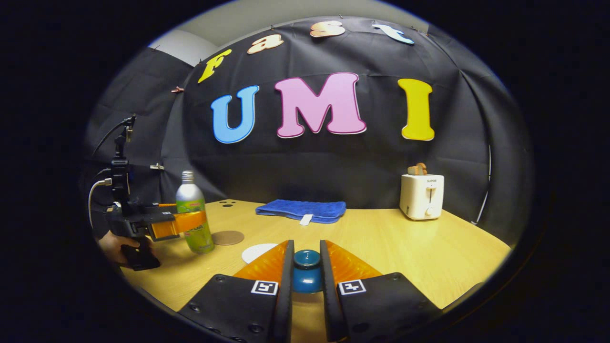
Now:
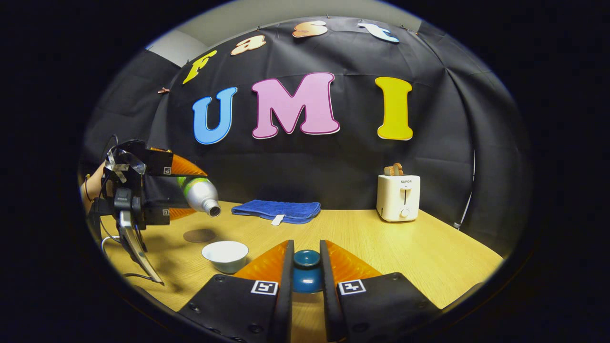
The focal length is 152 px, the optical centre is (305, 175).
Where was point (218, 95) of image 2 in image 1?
[239, 94]
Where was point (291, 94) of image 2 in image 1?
[317, 93]
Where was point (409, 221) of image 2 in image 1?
[433, 219]
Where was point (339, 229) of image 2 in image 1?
[367, 228]
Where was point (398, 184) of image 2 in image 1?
[424, 183]
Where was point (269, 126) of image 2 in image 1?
[295, 125]
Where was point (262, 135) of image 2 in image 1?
[287, 134]
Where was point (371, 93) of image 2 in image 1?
[394, 94]
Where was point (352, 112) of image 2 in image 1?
[376, 112]
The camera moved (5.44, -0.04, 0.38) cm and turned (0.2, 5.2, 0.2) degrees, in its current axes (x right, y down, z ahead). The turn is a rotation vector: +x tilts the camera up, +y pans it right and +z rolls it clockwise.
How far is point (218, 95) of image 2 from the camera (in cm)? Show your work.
Match in image 1: (239, 94)
Lens distortion: too large to triangulate
Depth by eye ≈ 64.0 cm
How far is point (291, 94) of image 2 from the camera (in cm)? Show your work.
Match in image 1: (317, 93)
Lens distortion: too large to triangulate
Depth by eye ≈ 57.7 cm
